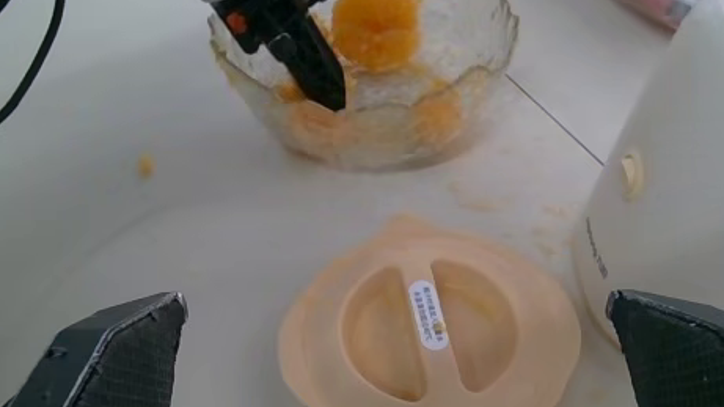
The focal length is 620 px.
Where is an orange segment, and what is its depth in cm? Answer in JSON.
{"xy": [377, 35], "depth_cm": 41.5}
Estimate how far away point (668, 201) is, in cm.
23.7
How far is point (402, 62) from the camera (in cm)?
42.1
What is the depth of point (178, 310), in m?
0.099
